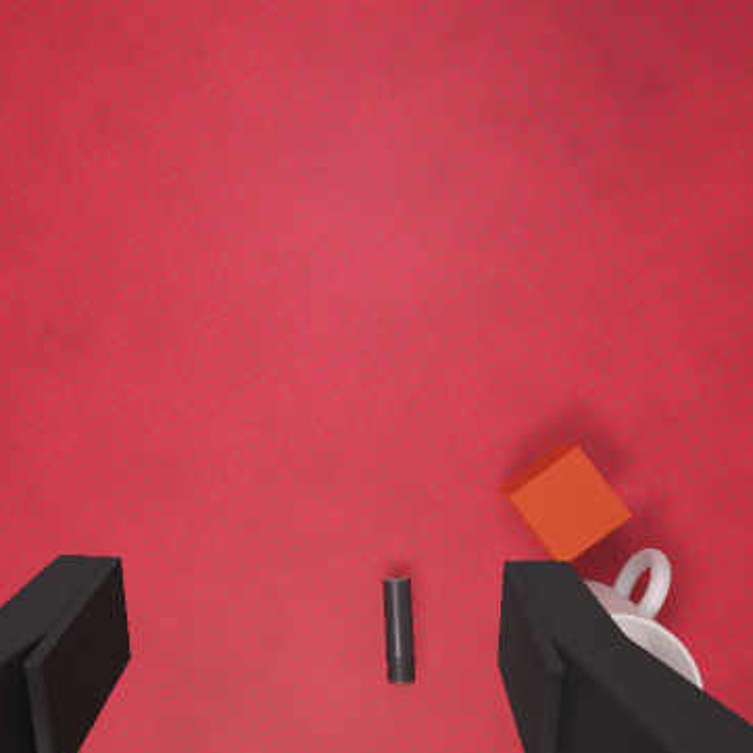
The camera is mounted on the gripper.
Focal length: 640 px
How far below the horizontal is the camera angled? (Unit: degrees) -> 84
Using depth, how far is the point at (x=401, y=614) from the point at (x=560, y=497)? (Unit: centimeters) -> 12.5
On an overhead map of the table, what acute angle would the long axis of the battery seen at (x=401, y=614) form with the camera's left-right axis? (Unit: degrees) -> 87
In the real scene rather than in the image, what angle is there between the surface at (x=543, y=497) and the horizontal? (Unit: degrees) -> 0
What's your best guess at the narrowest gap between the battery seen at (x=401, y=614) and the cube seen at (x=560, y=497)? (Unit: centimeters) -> 8.0
